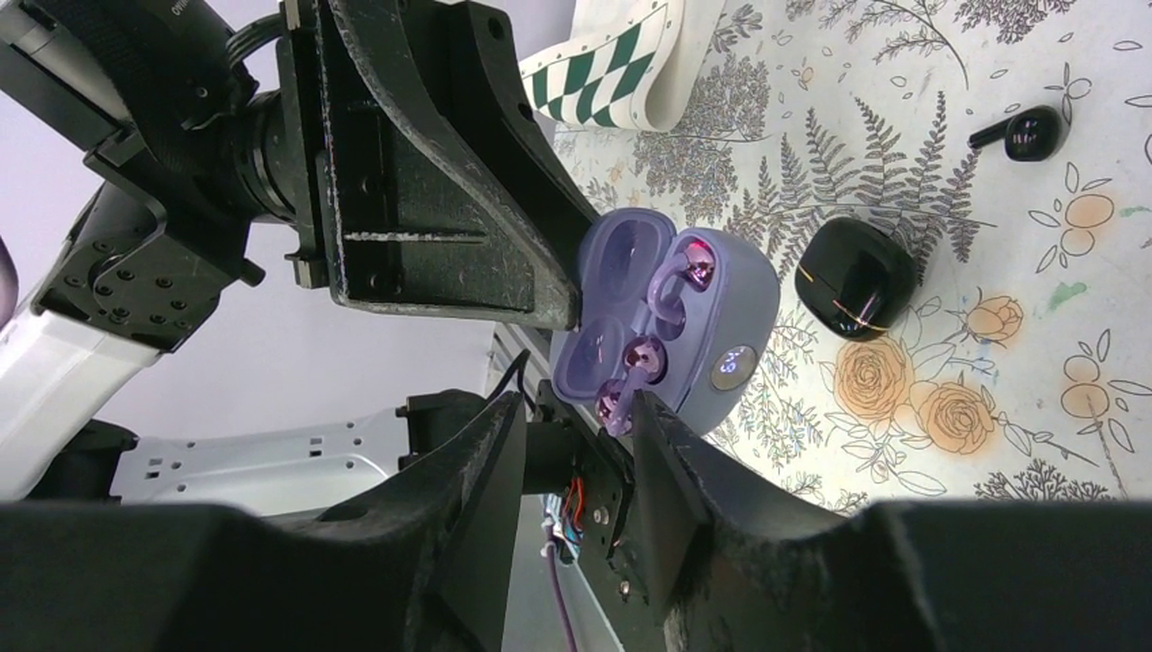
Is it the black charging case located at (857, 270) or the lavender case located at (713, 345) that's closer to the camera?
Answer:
Out of the black charging case located at (857, 270) and the lavender case located at (713, 345), closest to the camera is the lavender case.
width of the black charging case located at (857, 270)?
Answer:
A grasp on the black charging case located at (857, 270) requires a jaw opening of about 5.0 centimetres.
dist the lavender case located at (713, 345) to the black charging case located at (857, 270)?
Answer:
The distance from the lavender case located at (713, 345) to the black charging case located at (857, 270) is 12.3 centimetres.
